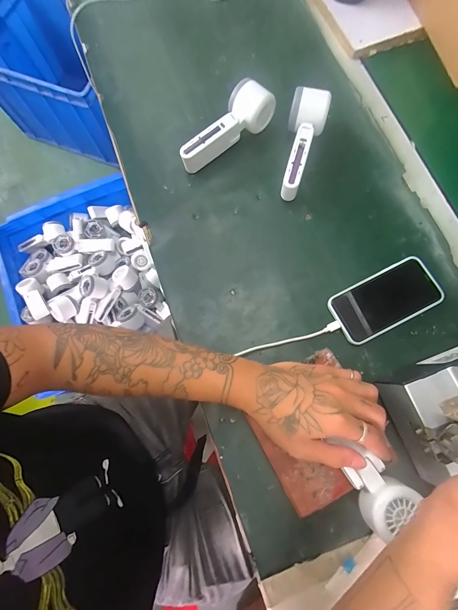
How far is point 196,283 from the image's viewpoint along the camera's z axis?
16.59 inches

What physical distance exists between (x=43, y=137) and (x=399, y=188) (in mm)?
1559

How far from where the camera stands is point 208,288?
42.1 cm

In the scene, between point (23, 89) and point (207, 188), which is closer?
point (207, 188)

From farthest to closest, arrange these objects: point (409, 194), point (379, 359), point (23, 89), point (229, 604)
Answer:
point (23, 89) > point (229, 604) > point (409, 194) > point (379, 359)

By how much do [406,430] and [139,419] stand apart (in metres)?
0.412

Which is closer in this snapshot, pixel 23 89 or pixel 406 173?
pixel 406 173

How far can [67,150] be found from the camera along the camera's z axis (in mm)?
1389

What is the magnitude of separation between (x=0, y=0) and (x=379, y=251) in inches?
71.08

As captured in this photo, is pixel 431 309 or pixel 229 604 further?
pixel 229 604

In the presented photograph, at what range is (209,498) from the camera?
52.2 cm

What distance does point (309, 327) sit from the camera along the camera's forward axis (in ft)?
1.344

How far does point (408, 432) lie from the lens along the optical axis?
355mm

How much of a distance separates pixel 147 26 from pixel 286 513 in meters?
0.877

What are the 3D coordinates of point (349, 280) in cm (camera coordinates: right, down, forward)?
(17.0, -3.5, 41.9)

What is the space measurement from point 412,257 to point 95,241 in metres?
0.819

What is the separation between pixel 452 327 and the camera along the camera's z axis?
404mm

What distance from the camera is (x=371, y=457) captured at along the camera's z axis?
0.318 metres

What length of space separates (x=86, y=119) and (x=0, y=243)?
0.577m

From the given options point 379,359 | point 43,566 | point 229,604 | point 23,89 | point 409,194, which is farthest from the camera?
point 23,89

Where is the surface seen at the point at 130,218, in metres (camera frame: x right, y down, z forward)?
(-0.300, -0.264, 0.902)

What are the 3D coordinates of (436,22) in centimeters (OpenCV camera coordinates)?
(35.1, -47.9, 50.3)

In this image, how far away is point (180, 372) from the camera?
31.9cm
